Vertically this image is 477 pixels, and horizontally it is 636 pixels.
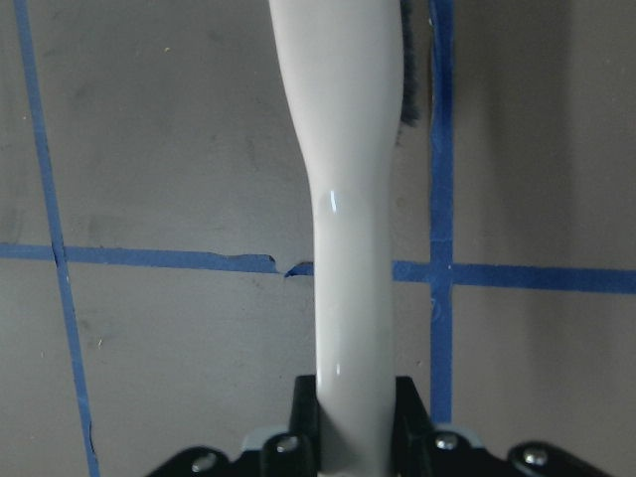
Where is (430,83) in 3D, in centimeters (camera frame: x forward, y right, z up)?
(19.4, 4.7, 6.6)

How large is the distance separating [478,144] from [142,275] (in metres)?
0.20

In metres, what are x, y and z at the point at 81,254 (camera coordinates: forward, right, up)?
(0.287, -0.148, -0.009)

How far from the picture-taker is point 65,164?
277 millimetres

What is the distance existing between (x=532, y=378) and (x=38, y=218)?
298mm

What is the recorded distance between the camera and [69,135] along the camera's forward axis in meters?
0.27

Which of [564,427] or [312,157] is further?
[564,427]

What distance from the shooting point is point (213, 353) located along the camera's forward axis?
26.4 centimetres

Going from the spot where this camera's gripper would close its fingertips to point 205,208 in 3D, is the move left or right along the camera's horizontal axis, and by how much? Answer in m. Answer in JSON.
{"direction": "left", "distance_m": 0.073}

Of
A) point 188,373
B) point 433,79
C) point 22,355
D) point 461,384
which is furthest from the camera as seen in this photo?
point 22,355

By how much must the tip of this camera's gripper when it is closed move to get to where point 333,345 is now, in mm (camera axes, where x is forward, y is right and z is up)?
(-36, -8, 29)

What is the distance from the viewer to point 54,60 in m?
0.27

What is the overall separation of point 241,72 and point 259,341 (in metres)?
0.14

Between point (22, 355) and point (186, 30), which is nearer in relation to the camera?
point (186, 30)

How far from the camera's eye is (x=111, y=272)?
28.1cm

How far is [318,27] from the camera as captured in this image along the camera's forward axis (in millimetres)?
125

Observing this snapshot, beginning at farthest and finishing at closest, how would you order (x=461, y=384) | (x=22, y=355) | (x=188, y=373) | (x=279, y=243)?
(x=22, y=355) > (x=188, y=373) > (x=279, y=243) > (x=461, y=384)

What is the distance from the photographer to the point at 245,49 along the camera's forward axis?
8.70 inches

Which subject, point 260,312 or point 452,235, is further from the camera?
point 260,312

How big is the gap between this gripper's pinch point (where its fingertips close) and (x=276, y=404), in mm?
107

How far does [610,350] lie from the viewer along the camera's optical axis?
189mm

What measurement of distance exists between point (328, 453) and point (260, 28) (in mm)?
185

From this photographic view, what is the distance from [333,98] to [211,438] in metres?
0.23

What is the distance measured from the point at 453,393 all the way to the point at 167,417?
177mm

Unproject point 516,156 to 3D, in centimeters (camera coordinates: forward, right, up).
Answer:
(18.8, 8.0, 3.4)

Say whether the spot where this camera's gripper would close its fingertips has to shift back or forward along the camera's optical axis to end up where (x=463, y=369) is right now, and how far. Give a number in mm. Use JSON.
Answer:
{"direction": "forward", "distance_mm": 52}

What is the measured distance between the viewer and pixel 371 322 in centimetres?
12.3
